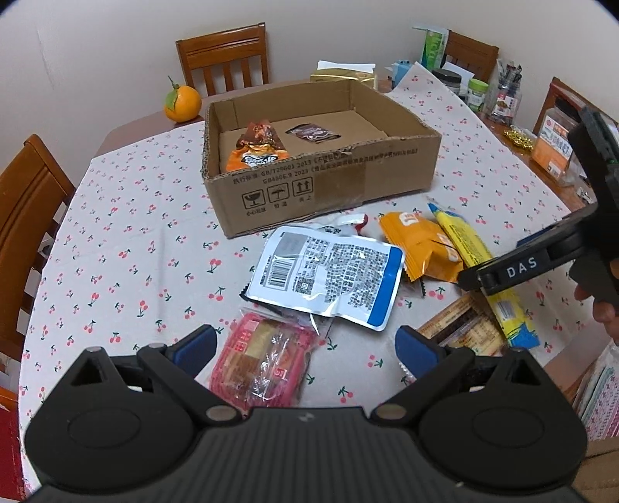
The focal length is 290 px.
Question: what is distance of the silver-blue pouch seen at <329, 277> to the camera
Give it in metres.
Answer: About 0.213 metres from the camera.

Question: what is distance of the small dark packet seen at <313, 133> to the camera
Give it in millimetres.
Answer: 379 millimetres, roughly.

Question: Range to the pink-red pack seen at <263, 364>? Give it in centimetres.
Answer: It's 18.4 centimetres away.

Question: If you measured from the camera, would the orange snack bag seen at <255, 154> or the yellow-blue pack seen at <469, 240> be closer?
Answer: The nearer one is the yellow-blue pack.

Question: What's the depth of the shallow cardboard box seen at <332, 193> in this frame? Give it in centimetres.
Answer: Its depth is about 28.2 centimetres.

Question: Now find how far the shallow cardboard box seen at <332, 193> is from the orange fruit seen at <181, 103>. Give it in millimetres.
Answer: Approximately 401 millimetres.

